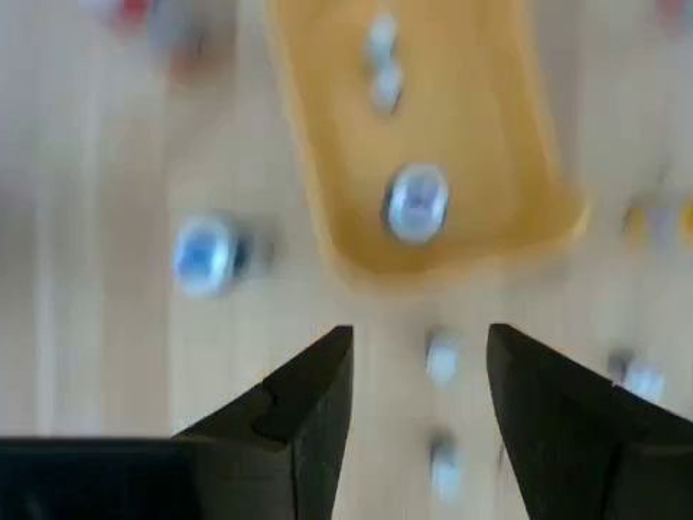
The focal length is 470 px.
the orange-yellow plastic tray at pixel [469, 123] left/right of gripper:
Right
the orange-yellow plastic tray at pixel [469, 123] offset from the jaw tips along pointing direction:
233 mm
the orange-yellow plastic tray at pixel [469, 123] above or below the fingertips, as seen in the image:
Above
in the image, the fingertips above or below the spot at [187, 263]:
Below
